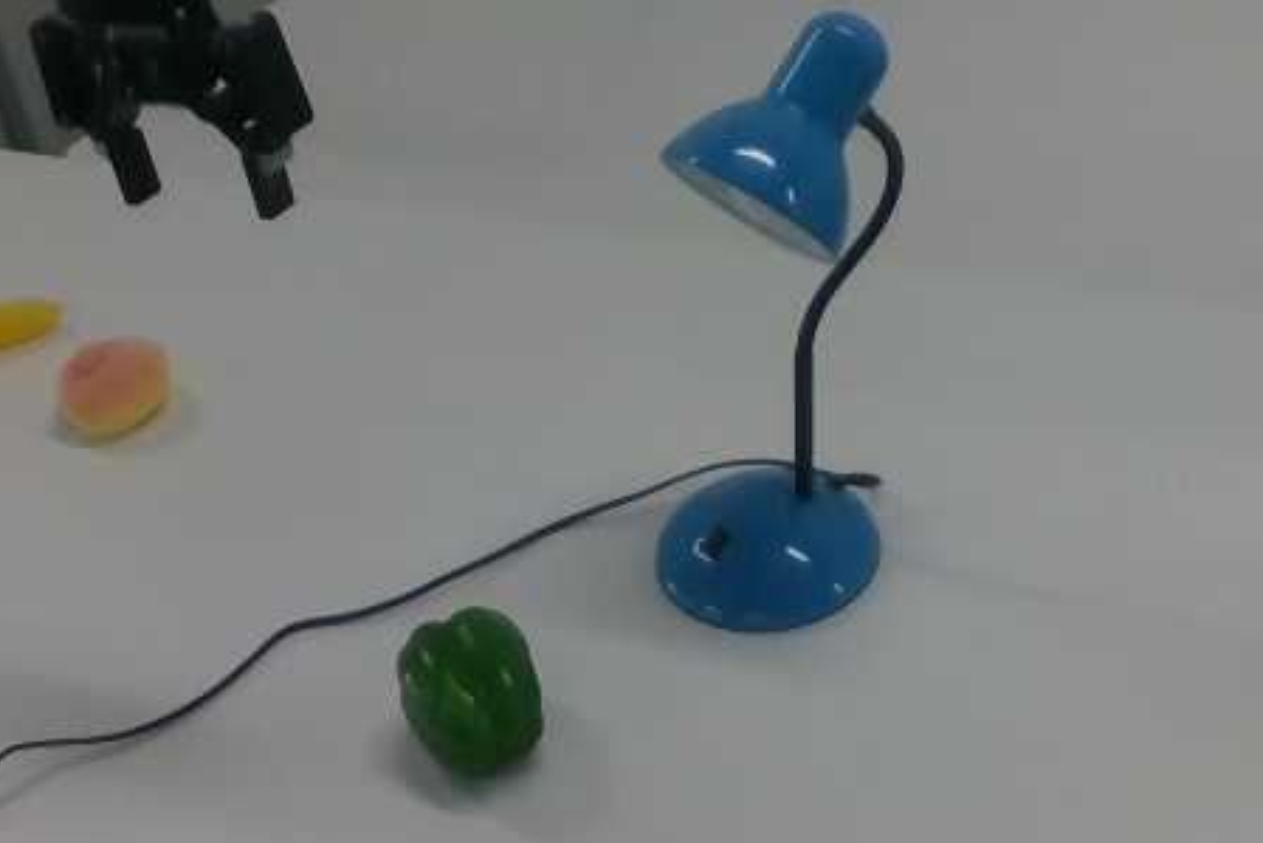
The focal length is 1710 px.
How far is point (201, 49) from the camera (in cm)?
82.0
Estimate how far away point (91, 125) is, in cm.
88.4
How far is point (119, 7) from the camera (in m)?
0.80
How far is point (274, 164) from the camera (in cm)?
84.9
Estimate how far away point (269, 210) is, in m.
0.86
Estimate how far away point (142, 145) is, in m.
0.91
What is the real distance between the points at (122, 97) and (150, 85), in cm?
3.4
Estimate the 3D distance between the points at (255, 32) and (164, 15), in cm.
4.6
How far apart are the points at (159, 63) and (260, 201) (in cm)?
8.3
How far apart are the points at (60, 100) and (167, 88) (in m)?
0.09
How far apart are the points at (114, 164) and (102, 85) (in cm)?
5.3
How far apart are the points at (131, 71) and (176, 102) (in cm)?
2.8
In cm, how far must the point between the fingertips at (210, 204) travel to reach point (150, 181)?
4.4
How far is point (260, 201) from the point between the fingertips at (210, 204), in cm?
4.9
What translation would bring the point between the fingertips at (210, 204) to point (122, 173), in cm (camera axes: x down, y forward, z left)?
-1.6, 0.4, 4.7
